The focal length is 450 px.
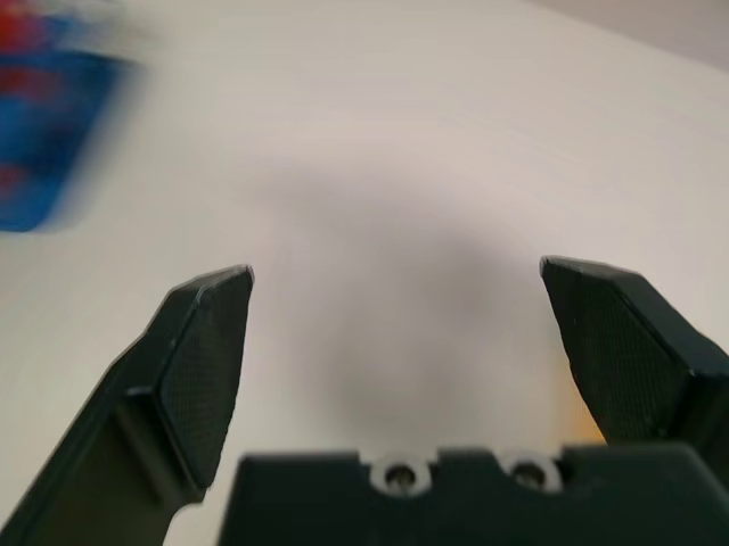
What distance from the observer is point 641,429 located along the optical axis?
0.069m

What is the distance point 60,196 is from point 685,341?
0.245 metres

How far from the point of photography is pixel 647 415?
67 millimetres

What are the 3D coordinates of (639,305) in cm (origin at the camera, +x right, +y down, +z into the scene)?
(4.5, 0.5, 7.1)

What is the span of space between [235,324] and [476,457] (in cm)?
5.3

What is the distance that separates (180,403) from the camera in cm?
6.5

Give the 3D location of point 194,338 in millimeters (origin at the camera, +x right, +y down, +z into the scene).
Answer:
(-26, 10, 71)

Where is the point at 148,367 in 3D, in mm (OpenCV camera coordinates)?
(-30, 13, 63)

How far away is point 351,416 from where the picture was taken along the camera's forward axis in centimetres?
16.0

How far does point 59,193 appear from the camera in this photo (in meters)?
0.212

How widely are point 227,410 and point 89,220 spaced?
0.550 ft

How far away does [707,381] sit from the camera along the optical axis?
60 mm

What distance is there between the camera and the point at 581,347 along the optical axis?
0.087 metres

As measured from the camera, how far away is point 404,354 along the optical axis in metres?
0.177

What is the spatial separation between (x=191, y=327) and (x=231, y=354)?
0.018 m

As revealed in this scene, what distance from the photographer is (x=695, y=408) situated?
0.061m

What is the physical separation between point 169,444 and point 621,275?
7.8 cm
